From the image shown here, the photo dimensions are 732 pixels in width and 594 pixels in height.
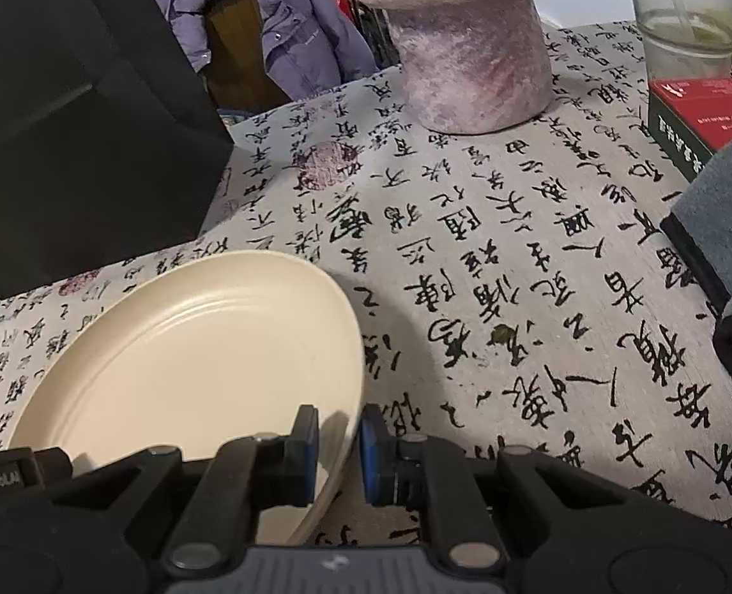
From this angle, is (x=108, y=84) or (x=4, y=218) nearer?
(x=108, y=84)

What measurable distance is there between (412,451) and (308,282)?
4.55 inches

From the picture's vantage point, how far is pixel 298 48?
840 millimetres

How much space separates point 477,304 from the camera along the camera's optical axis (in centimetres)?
21.5

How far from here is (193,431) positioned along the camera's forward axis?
187mm

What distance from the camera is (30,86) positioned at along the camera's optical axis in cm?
21.8

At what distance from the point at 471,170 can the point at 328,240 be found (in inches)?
3.90

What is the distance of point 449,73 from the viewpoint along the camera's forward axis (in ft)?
0.914

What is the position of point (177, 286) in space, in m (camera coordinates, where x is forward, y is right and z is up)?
(0.233, -0.097, 0.006)

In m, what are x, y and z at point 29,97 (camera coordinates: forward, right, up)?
(0.224, -0.210, 0.128)

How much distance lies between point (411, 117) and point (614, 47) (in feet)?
0.726

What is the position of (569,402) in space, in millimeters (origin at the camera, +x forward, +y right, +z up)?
(171, 80, -41)

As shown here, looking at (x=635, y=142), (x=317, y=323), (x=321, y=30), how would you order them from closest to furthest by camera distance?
(x=317, y=323) < (x=635, y=142) < (x=321, y=30)

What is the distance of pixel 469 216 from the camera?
25.4 cm

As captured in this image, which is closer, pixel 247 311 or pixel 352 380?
pixel 352 380

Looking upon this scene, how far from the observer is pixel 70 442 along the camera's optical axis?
20.2cm

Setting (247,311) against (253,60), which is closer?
(247,311)

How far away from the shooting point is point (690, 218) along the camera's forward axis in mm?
172

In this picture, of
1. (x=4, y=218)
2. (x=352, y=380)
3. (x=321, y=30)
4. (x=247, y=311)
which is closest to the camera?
(x=352, y=380)

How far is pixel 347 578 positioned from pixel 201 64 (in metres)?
1.008

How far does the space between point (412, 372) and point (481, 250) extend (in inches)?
2.95

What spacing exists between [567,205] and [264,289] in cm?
16.6

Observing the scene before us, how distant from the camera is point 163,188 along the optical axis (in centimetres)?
29.2
